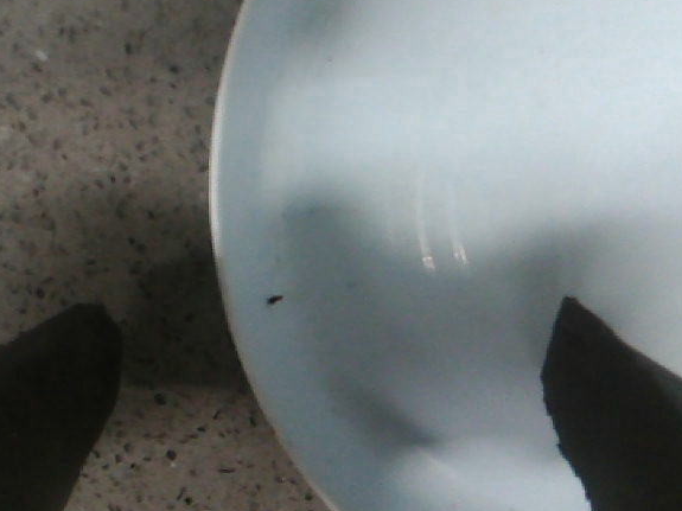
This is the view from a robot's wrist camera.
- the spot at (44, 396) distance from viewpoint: 8.2 cm.
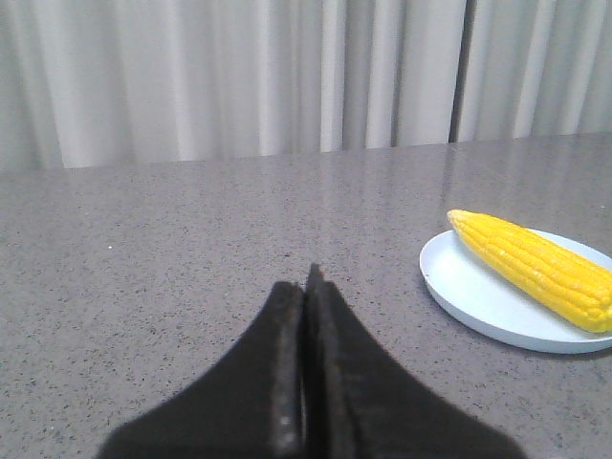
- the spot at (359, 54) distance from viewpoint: 78.3 cm.
